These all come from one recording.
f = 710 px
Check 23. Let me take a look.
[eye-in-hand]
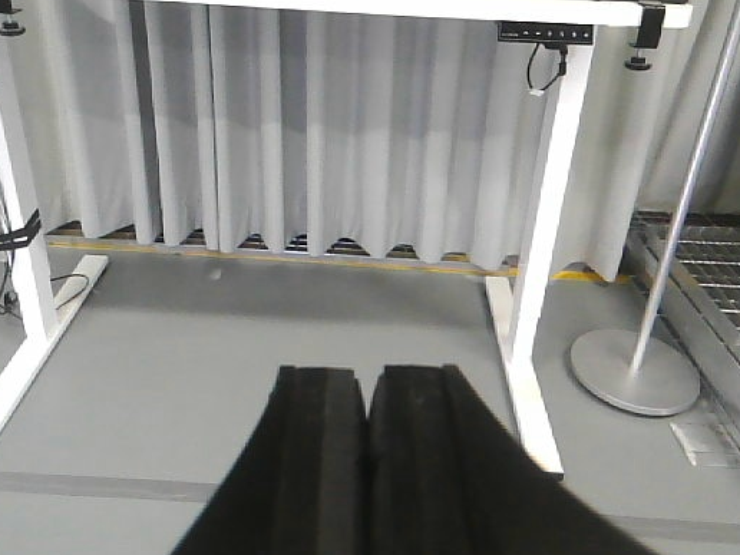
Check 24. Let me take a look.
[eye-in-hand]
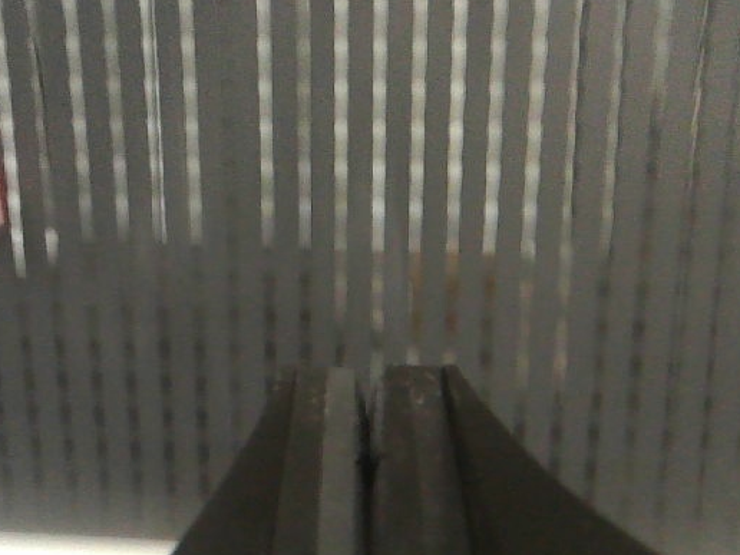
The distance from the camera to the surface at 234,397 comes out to 1.1ft.
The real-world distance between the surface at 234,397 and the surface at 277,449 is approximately 0.8ft.
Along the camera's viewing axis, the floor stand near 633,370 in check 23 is 5.3ft out.
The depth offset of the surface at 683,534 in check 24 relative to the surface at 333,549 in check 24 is 0.9ft.
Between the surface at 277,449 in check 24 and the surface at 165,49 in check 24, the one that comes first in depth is the surface at 277,449 in check 24.
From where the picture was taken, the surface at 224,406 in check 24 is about 1.1ft away.
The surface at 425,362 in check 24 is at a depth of 1.1ft.
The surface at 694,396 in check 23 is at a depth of 5.1ft.
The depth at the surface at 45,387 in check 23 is 4.9ft.
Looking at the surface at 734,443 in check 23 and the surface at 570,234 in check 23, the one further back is the surface at 570,234 in check 23.
